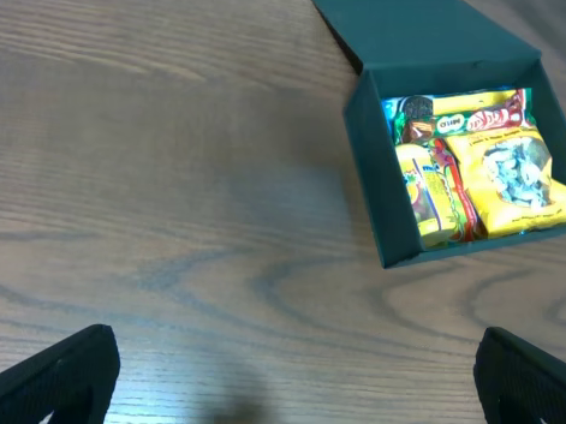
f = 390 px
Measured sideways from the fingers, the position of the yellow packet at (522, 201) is 0.22 meters to the right.
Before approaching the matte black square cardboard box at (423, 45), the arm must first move 0.14 meters to the right and 0.05 meters up.
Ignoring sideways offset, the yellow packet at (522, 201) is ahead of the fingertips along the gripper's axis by 0.26 meters.
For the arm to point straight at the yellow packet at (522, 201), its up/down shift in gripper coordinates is 0.08 meters down.
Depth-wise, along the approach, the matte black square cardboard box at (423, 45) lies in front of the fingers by 0.38 meters.
